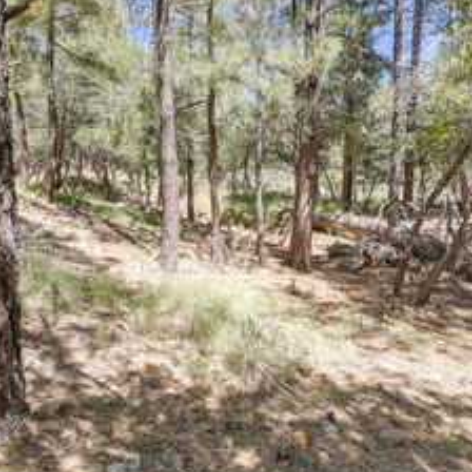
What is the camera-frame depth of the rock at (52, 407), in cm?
214.1
